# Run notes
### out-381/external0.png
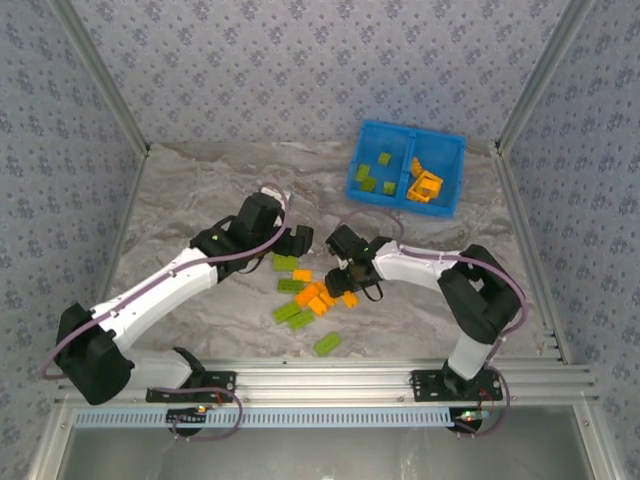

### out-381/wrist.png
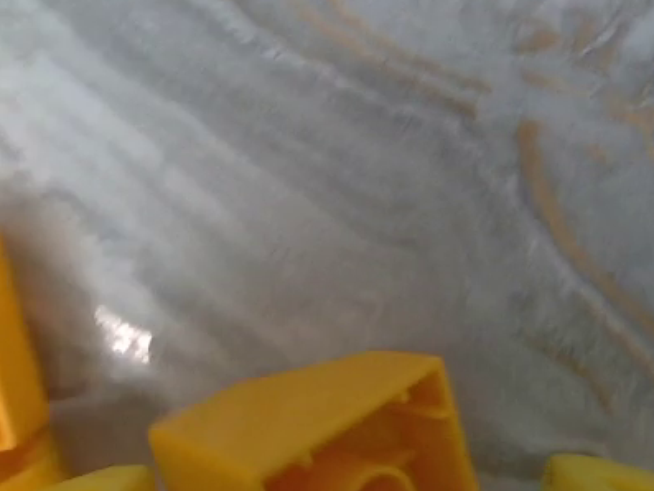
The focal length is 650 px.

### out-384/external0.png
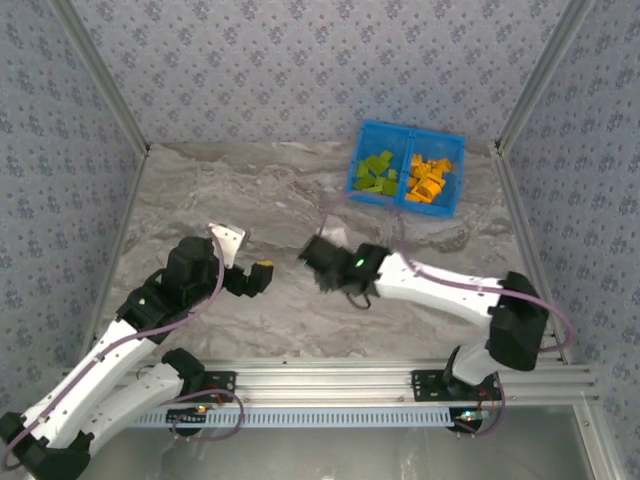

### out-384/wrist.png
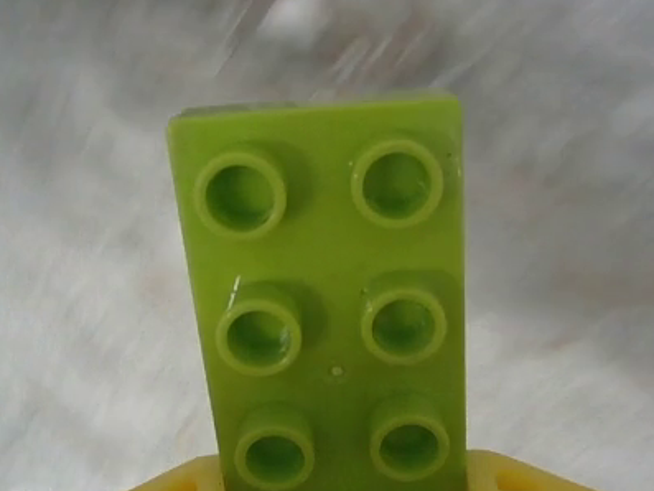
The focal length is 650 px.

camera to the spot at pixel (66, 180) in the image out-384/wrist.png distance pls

0.237 metres.

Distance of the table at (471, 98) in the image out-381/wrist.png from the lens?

0.087 metres.

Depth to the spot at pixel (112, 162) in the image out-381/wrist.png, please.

0.096 metres.

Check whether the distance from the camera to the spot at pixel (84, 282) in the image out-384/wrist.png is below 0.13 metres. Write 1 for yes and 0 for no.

0

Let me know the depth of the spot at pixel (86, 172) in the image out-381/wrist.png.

0.097 metres.

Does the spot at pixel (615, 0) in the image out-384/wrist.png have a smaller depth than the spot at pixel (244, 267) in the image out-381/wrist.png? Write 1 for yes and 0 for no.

0

